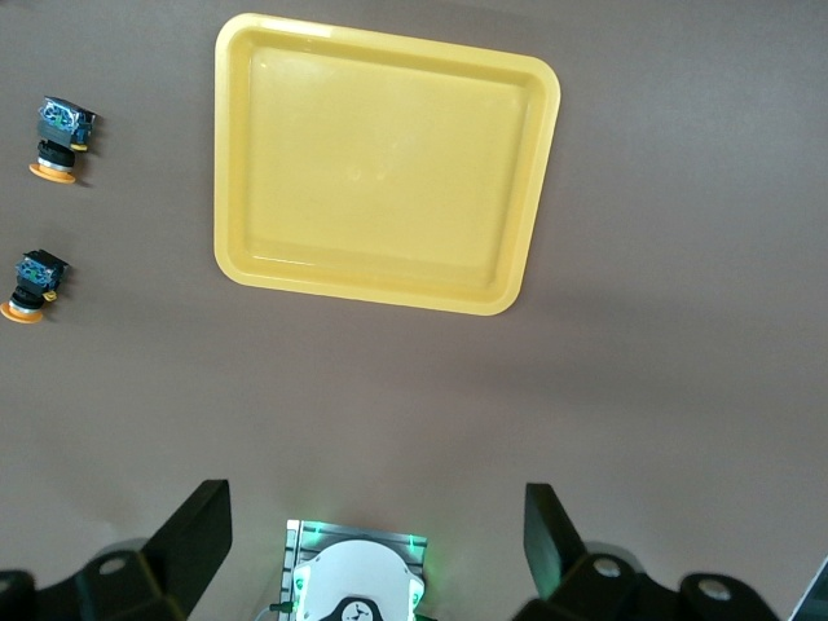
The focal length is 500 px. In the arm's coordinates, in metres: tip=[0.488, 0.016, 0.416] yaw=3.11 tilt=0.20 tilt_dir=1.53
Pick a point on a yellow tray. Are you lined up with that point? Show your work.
Yellow tray: at (381, 158)
Spot straight below the gripper: (403, 250)
Error right in the image ≈ -0.022 m
Error up in the image ≈ 0.098 m
Image right, in the arm's axes = (cos(yaw), sin(yaw)) = (cos(3.11), sin(3.11)) = (-1.000, 0.032)
Image up, in the arm's axes = (-sin(yaw), cos(yaw)) = (-0.032, -1.000)
Move = error right × image right + error up × image up = -0.022 × (-1.000, 0.032) + 0.098 × (-0.032, -1.000) = (0.019, -0.099) m
New position = tip + move = (0.488, 0.016) + (0.019, -0.099) = (0.507, -0.083) m
Distance to move = √(0.019² + (-0.099)²) = 0.101 m
Lined up (within 0.02 m)? 0.101 ≥ 0.02, so no
